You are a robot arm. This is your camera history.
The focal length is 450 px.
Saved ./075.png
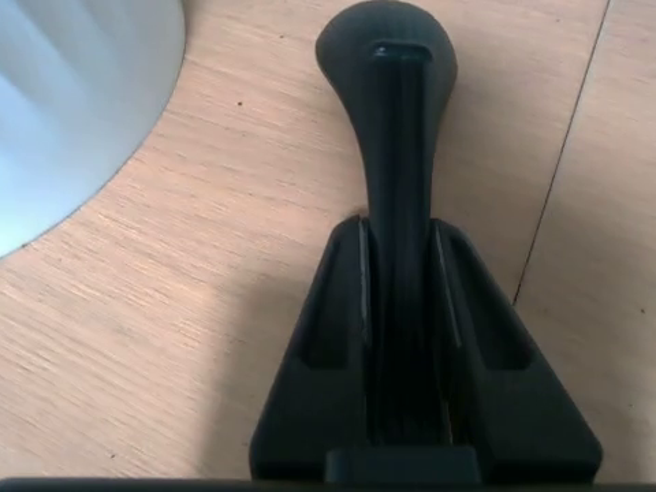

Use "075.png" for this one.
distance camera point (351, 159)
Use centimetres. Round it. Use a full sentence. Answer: The depth of point (351, 159) is 15 centimeters.
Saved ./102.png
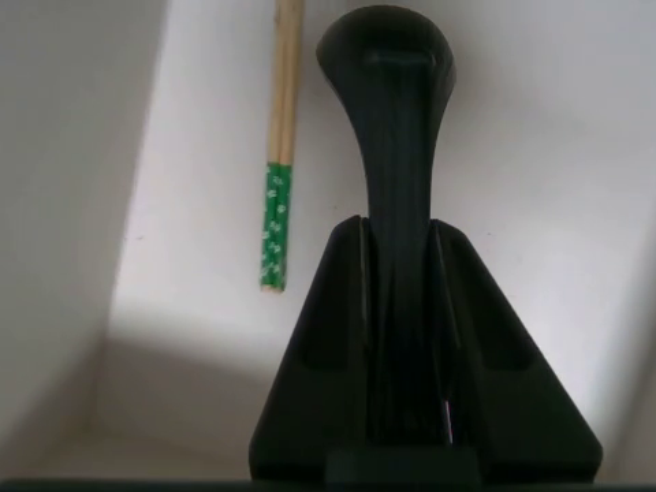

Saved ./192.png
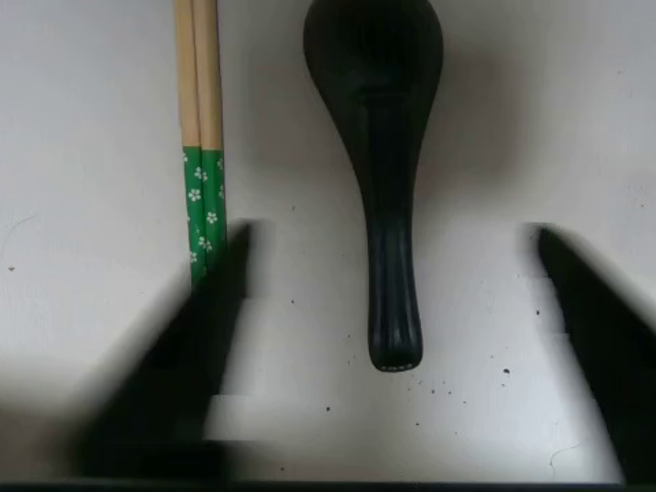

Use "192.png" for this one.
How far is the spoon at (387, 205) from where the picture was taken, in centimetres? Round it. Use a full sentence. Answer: From where the picture was taken, the spoon at (387, 205) is about 14 centimeters away.
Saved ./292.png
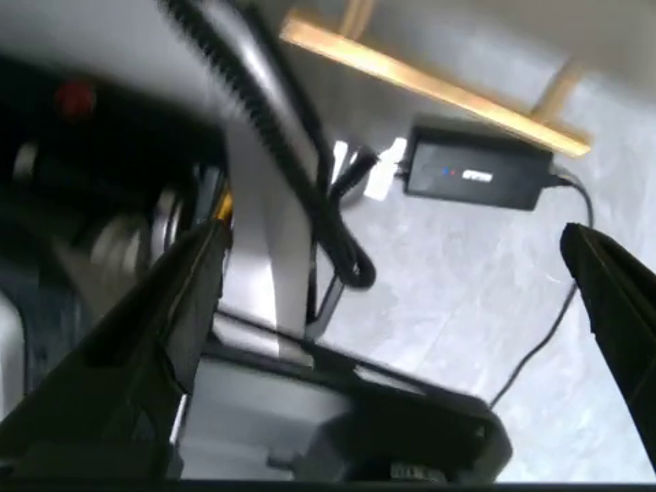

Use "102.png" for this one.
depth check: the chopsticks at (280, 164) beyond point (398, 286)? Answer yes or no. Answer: yes
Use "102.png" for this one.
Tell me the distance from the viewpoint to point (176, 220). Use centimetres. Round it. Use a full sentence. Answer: Relative to the camera, point (176, 220) sits at a depth of 27 centimeters.
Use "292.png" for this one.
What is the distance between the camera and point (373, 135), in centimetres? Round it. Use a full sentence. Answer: In camera coordinates, point (373, 135) has a depth of 66 centimeters.
